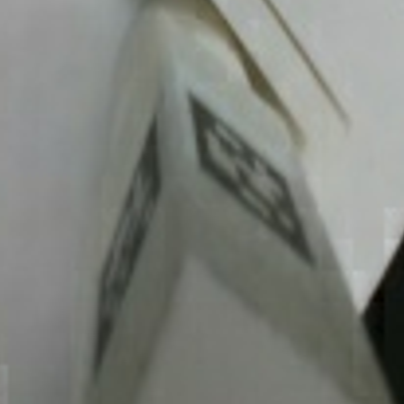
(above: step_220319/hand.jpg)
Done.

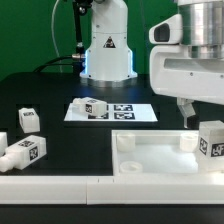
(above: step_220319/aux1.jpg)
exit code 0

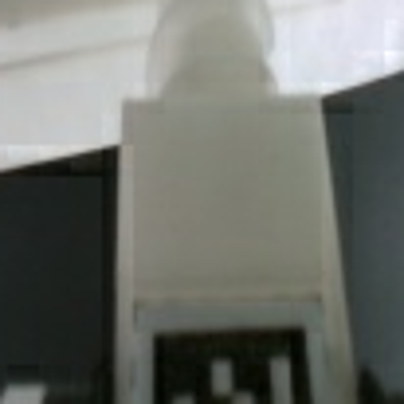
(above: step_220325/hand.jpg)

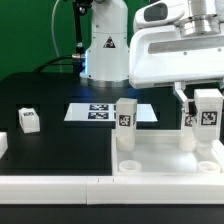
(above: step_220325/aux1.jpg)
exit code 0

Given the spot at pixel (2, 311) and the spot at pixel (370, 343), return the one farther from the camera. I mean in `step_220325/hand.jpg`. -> The spot at pixel (370, 343).
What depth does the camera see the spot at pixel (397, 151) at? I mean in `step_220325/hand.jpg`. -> 9.3 in.
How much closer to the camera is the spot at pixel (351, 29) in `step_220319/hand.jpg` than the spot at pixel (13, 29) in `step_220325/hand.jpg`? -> 0.9 in.
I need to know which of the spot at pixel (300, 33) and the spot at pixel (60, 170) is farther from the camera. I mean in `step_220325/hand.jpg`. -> The spot at pixel (60, 170).
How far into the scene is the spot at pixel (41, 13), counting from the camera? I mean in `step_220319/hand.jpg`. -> 5.9 in.
